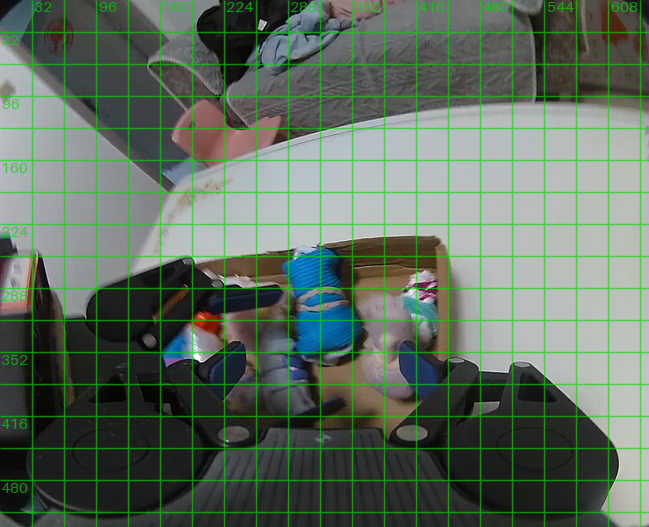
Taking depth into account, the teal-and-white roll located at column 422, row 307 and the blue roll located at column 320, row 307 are 6.9 centimeters apart.
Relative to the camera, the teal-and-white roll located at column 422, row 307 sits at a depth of 18.2 centimeters.
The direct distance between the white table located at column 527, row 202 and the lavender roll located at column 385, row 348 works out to 17.9 centimeters.
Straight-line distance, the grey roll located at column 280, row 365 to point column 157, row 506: 18.3 centimeters.
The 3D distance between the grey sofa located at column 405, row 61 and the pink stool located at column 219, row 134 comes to 67.4 centimeters.
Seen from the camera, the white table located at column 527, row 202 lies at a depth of 21.2 centimeters.
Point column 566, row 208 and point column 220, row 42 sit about 115.0 centimeters from each other.
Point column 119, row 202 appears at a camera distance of 104.8 centimeters.
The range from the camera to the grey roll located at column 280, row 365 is 21.6 centimeters.
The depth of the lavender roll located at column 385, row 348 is 17.8 centimeters.
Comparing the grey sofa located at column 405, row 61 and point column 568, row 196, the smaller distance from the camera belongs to point column 568, row 196.
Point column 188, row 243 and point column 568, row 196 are 47.9 centimeters apart.
